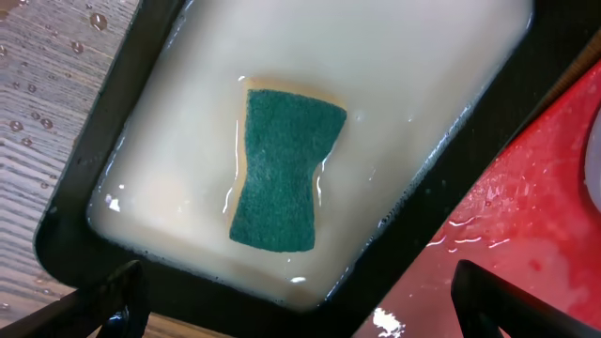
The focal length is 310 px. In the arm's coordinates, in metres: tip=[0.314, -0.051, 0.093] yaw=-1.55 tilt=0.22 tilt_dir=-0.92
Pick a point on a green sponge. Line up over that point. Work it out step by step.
Green sponge: pixel (281, 169)
Where the gripper would land: (271, 176)
Gap right in the picture: about 0.006 m
Gap up in the picture: about 0.004 m
Picture right, in the arm's axes = (cos(yaw), sin(yaw)) = (cos(-1.55), sin(-1.55)) = (0.021, -1.000)
Picture up, in the arm's axes = (-sin(yaw), cos(yaw)) = (1.000, 0.021)
Move = gap right * picture right + gap up * picture up = 0.006 * (0.021, -1.000) + 0.004 * (1.000, 0.021) = (0.004, -0.006) m
Target = tip + move = (0.314, -0.051) + (0.004, -0.006) = (0.318, -0.057) m
Length of the move = sqrt(0.004^2 + (-0.006)^2) = 0.007 m
Lined up before moving (within 0.02 m)? 0.007 < 0.02, so yes
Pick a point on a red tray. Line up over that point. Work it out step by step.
Red tray: pixel (544, 216)
Where the gripper would land: (271, 176)
Gap right in the picture: about 0.216 m
Gap up in the picture: about -0.049 m
Picture right, in the arm's axes = (cos(yaw), sin(yaw)) = (cos(-1.55), sin(-1.55)) = (0.021, -1.000)
Picture up, in the arm's axes = (-sin(yaw), cos(yaw)) = (1.000, 0.021)
Move = gap right * picture right + gap up * picture up = 0.216 * (0.021, -1.000) + (-0.049) * (1.000, 0.021) = (-0.044, -0.217) m
Target = tip + move = (0.314, -0.051) + (-0.044, -0.217) = (0.270, -0.268) m
Length of the move = sqrt((-0.044)^2 + (-0.217)^2) = 0.221 m
Lined up before moving (within 0.02 m)? 0.221 >= 0.02, so no
